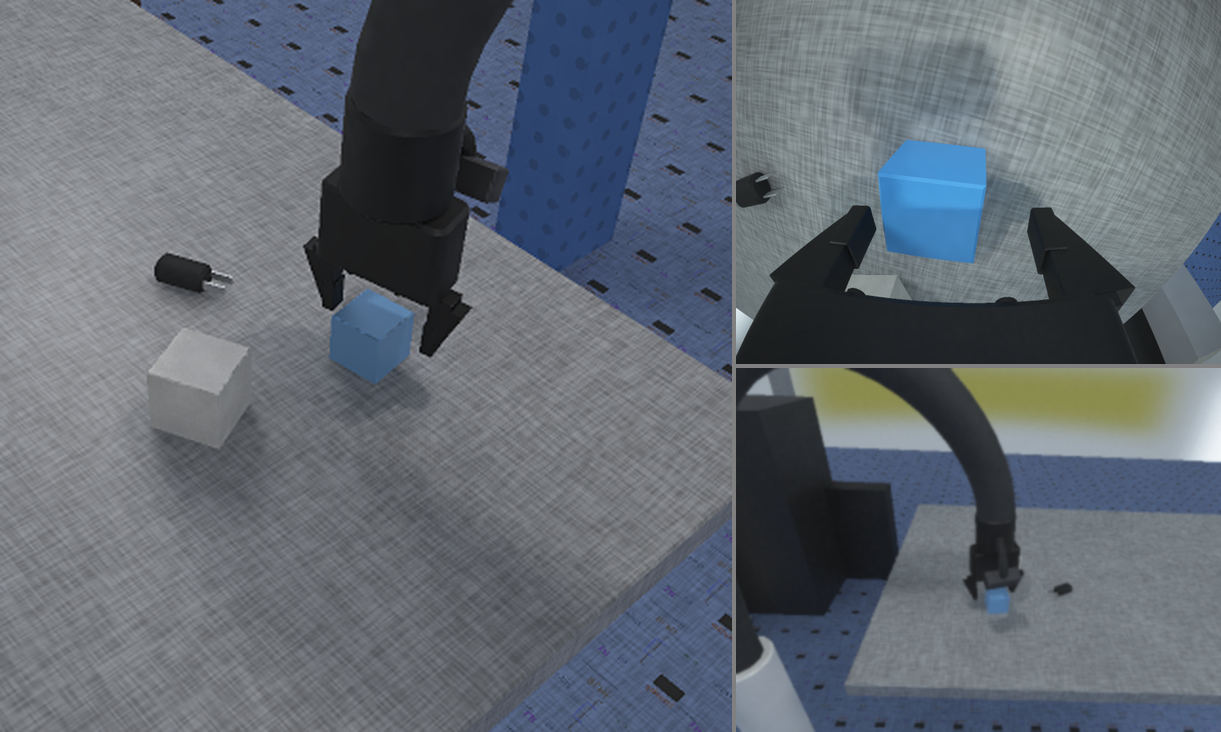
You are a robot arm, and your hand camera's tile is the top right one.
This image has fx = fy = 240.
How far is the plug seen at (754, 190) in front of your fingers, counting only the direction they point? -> 2.1 cm
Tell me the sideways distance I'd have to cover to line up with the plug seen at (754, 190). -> 14.0 cm left
